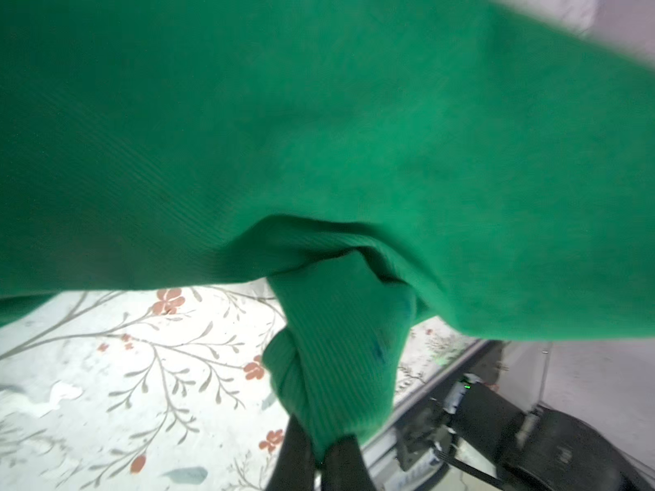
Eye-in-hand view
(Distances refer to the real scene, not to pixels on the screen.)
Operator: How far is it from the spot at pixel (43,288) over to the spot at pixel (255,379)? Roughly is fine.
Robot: 12 centimetres
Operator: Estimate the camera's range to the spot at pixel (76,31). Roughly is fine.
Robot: 8 centimetres
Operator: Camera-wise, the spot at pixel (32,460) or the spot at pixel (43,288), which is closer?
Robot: the spot at pixel (43,288)
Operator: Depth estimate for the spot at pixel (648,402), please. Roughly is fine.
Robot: 46 centimetres
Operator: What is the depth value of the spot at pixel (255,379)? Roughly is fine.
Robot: 19 centimetres
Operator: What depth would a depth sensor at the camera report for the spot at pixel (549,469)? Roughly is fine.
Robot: 24 centimetres
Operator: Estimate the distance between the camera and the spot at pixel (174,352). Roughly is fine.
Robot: 15 centimetres
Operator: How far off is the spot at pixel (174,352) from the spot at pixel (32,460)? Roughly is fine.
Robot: 7 centimetres
